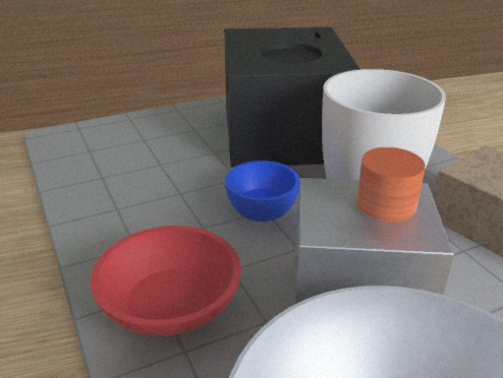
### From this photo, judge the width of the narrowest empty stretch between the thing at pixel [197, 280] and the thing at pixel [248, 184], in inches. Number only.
1.9

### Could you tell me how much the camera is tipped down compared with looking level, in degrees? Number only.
33

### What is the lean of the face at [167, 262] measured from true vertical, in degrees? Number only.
47

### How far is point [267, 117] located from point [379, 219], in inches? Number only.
6.6

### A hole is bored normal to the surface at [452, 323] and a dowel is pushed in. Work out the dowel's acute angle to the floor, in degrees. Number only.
25

